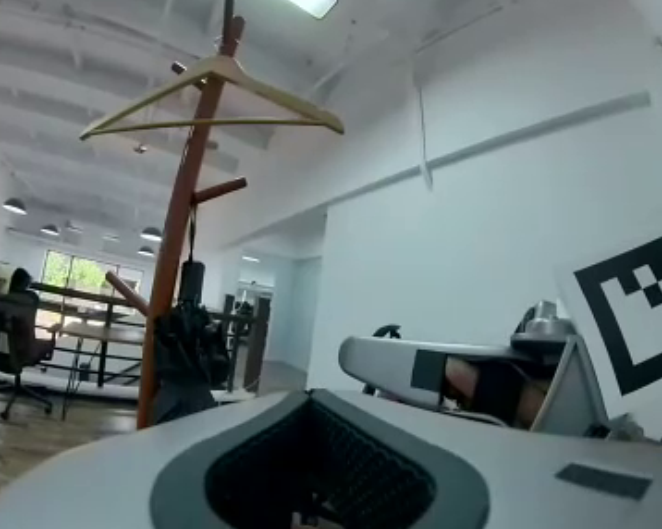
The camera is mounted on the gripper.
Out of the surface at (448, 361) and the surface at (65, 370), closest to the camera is the surface at (448, 361).
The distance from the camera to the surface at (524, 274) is 122 cm.
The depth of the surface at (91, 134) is 35 cm.
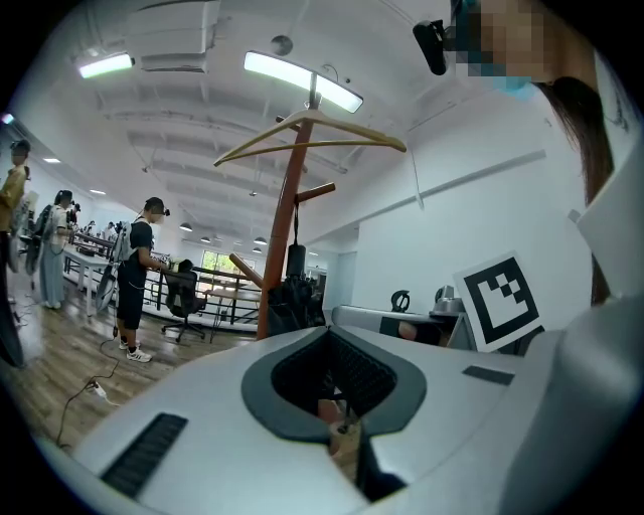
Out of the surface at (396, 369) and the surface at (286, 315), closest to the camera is the surface at (396, 369).
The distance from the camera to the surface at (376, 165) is 214 cm.
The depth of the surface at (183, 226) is 407 cm.
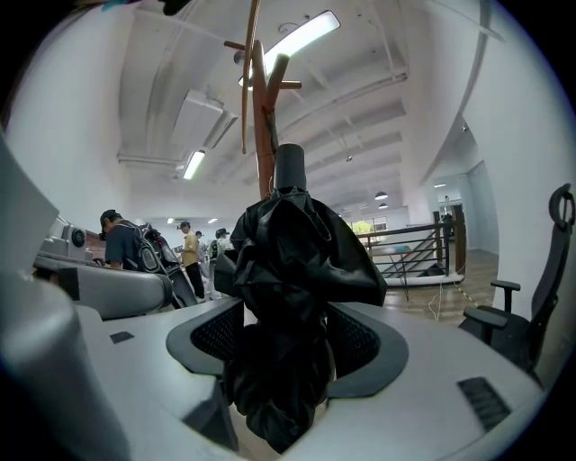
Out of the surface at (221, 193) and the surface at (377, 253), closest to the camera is the surface at (377, 253).
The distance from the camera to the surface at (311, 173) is 442 cm.
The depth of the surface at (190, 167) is 229 cm.
